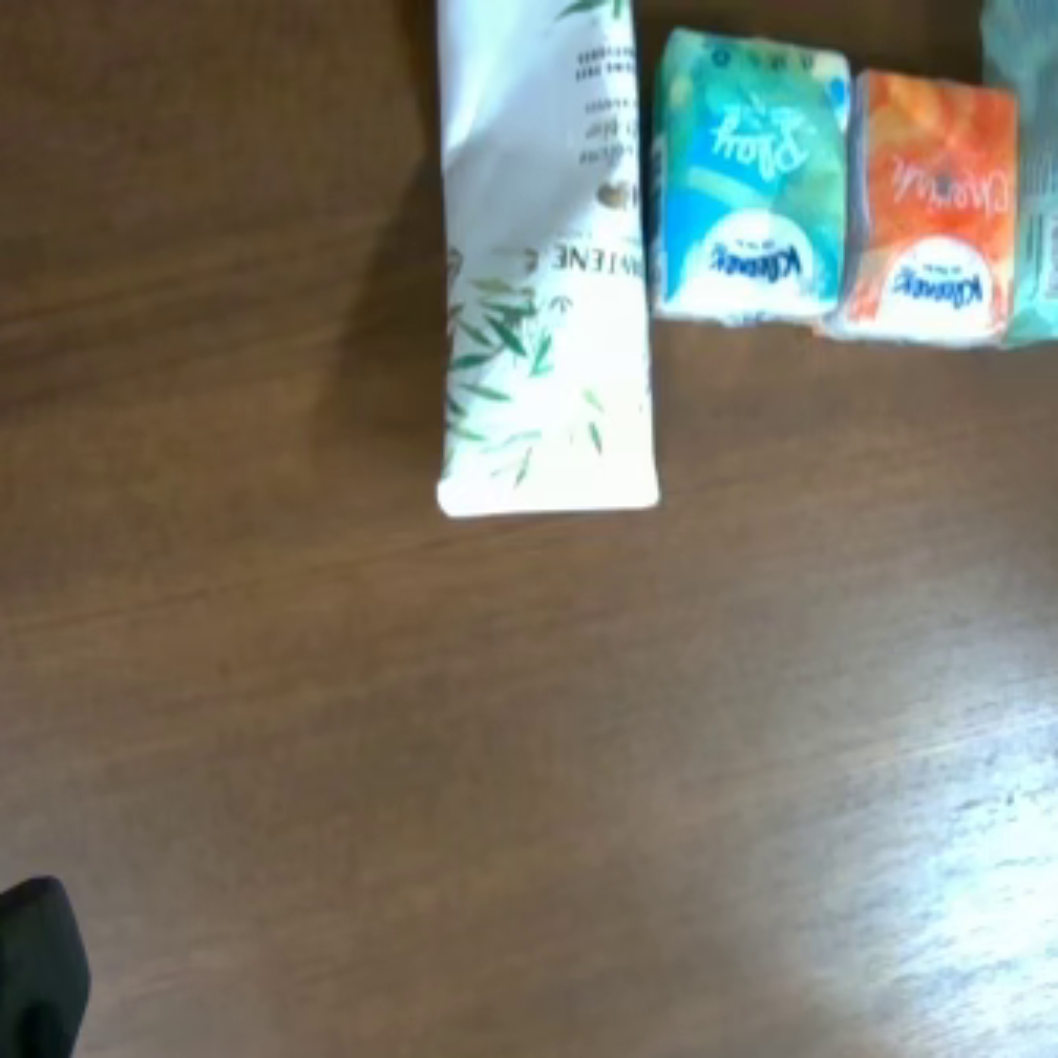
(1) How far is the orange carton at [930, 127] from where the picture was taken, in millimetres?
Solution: 294 millimeters
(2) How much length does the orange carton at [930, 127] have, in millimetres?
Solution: 75 millimeters
